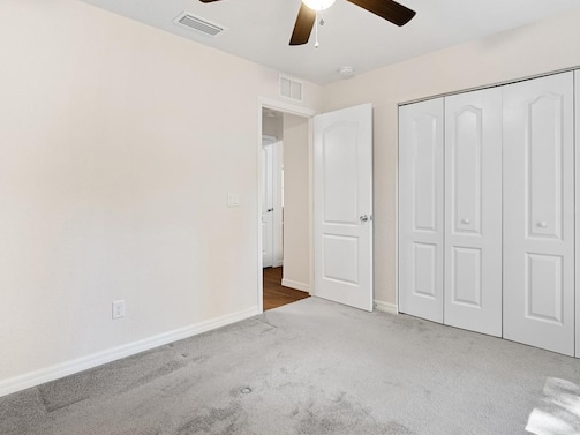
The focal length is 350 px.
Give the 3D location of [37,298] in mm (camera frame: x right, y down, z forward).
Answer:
(-1537, 490, 2234)

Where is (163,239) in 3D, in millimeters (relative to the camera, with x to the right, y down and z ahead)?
(-971, 166, 2746)

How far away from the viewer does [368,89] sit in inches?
137

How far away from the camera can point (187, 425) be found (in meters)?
1.78

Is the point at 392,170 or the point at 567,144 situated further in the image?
the point at 392,170

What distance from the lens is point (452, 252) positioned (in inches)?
116

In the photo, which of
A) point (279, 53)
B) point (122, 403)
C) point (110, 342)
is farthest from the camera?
point (279, 53)

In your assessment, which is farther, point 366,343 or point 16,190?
point 366,343

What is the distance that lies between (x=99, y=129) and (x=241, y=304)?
6.04ft

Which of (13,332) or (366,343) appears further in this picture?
(366,343)

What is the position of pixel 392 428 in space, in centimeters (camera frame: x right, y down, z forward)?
(51, 104, 170)

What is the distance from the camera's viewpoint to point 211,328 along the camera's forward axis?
3.04 metres

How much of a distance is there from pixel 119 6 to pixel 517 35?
2880mm

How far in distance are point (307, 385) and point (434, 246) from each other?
1729 mm

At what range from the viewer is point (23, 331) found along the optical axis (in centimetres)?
220

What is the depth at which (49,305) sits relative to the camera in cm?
227

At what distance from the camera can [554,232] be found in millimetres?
2405

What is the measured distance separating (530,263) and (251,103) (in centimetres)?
271

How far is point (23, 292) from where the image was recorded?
2193 mm

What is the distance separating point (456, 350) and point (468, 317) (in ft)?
1.54

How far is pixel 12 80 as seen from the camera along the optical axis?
2.11 meters

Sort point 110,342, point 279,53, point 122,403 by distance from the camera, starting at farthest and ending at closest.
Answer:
1. point 279,53
2. point 110,342
3. point 122,403

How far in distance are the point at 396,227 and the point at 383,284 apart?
601mm
